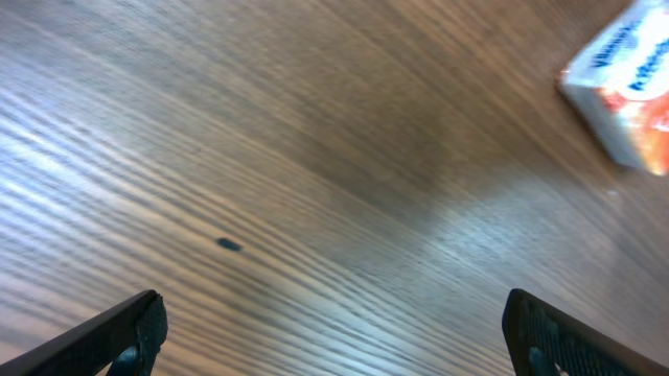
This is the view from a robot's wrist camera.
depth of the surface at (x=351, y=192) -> ~0.177 meters
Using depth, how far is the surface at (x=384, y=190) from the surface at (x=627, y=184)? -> ~0.160 meters
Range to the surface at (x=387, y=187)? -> ~0.179 meters
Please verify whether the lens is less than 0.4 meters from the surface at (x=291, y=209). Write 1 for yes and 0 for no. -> 1
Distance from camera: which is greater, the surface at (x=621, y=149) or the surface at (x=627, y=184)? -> The surface at (x=627, y=184)
